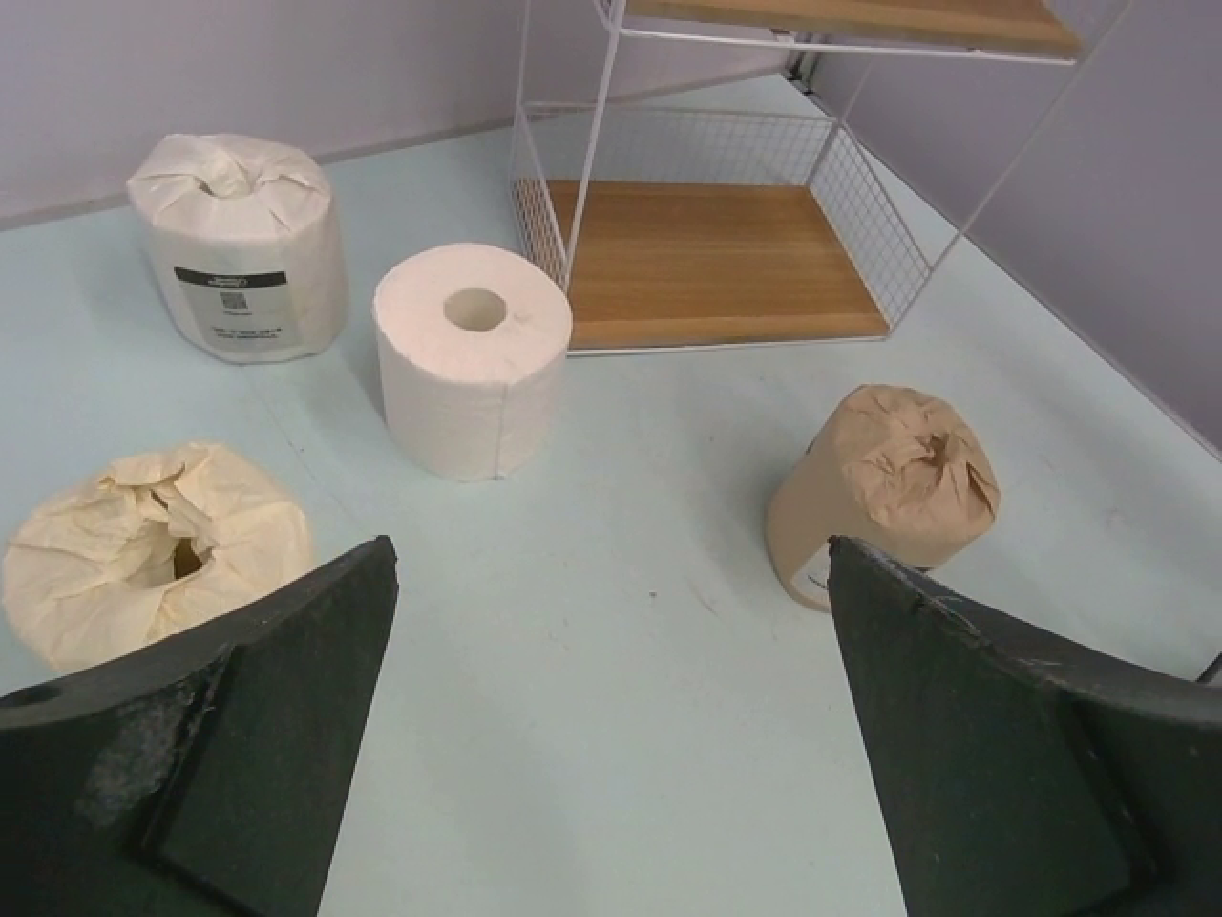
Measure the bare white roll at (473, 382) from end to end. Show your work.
True size ≈ 14.5 cm
Endpoints: (473, 245), (473, 480)
Size in the image = 480 - 245 = 235 px
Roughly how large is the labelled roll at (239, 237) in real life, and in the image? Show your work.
True size ≈ 13.8 cm
Endpoints: (219, 135), (264, 362)
Size in the image = √((264 - 219)² + (362 - 135)²) = 231 px
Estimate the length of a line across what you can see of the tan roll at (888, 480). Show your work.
True size ≈ 13.8 cm
Endpoints: (767, 527), (980, 445)
Size in the image = √((980 - 767)² + (527 - 445)²) = 228 px
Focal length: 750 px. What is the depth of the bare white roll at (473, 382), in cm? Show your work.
Distance from the camera = focal length · true size / size in the image = 750 · 14.5 / 235 = 46.3 cm
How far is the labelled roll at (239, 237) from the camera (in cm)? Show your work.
Distance from the camera = focal length · true size / size in the image = 750 · 13.8 / 231 = 44.8 cm
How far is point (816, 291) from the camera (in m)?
0.643
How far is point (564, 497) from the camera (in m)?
0.490
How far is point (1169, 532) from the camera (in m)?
0.589
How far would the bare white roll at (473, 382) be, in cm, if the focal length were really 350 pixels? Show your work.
Distance from the camera = focal length · true size / size in the image = 350 · 14.5 / 235 = 21.6 cm
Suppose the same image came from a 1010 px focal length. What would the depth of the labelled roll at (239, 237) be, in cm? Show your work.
Distance from the camera = focal length · true size / size in the image = 1010 · 13.8 / 231 = 60.3 cm
